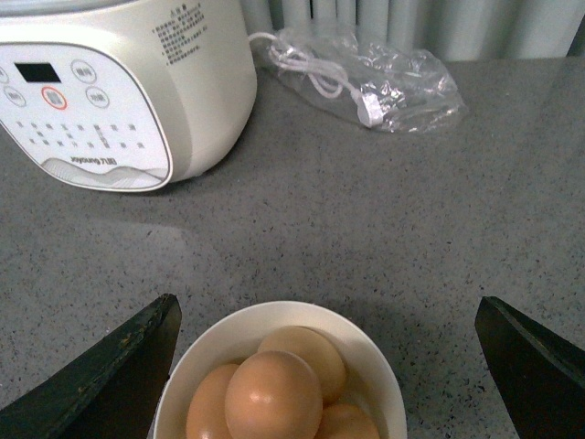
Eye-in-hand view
1. In a straight line, how far is the white bowl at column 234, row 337 from the fingertips?
12.4 centimeters
2. In a straight line, how far is the egg at column 272, row 397 from the fingertips?
6.8 centimeters
